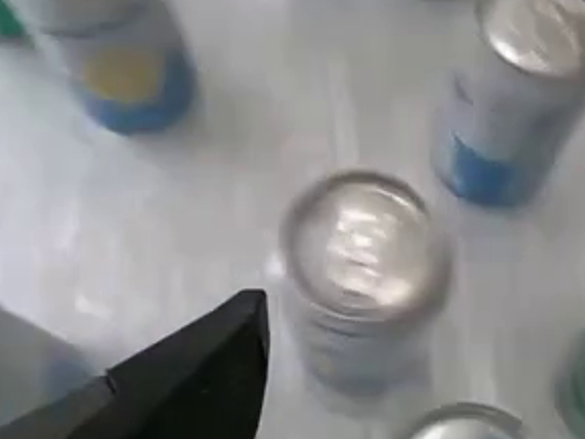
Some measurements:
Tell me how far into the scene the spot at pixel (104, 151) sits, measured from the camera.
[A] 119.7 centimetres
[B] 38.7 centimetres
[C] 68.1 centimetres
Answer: B
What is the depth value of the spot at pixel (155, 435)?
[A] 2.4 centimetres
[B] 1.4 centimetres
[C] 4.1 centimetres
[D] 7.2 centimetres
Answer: D
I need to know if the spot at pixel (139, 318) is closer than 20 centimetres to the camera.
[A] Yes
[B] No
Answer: B
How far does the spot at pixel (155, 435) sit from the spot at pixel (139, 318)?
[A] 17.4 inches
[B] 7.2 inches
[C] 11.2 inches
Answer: C
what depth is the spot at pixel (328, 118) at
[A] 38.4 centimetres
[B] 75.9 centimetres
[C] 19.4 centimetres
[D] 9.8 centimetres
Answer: A
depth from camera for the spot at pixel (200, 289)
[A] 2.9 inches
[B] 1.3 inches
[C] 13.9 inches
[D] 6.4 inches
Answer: C
